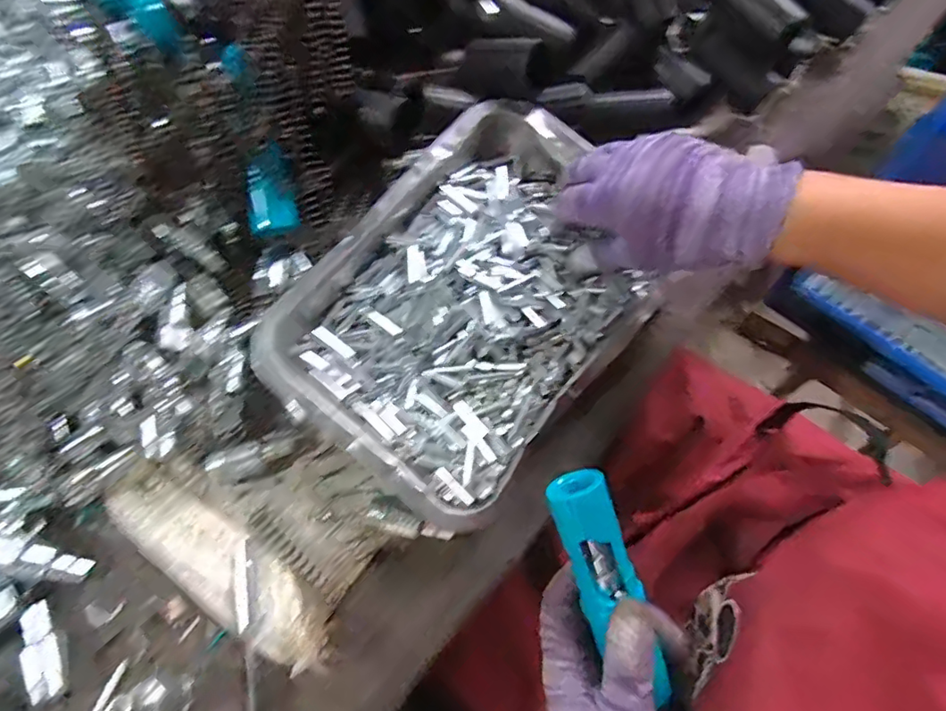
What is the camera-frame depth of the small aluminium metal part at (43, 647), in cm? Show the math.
Edge pixels: (36, 602), (47, 703)
Actual size parallel to the image plane: about 5.8 cm
Size in the image = sqrt((47 - 36)^2 + (703 - 602)^2) = 102 px
Focal length: about 540 px
Depth = focal length * actual size / size in the image = 540 * 5.8 / 102 = 30.7 cm
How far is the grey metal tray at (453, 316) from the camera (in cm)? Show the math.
Edge pixels: (591, 143), (339, 444)
Actual size parallel to the image plane: about 25.1 cm
Size in the image = sqrt((591 - 339)^2 + (444 - 143)^2) = 393 px
Depth = focal length * actual size / size in the image = 540 * 25.1 / 393 = 34.5 cm
